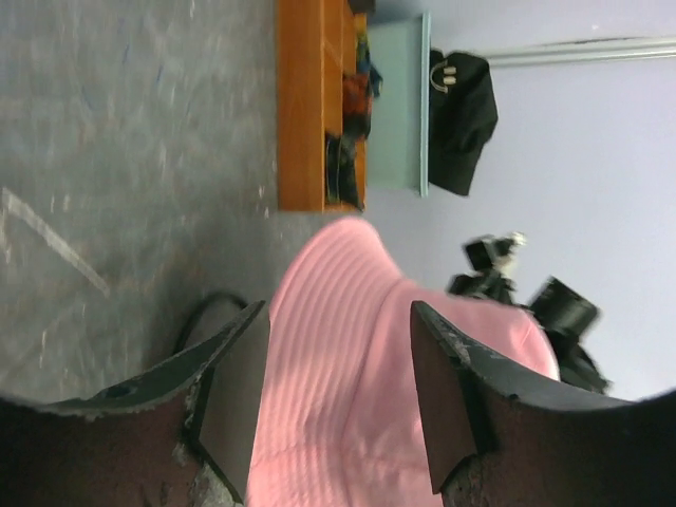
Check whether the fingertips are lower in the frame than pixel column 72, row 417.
no
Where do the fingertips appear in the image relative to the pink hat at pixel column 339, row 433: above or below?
above
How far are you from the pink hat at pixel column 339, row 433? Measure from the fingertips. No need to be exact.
10 cm
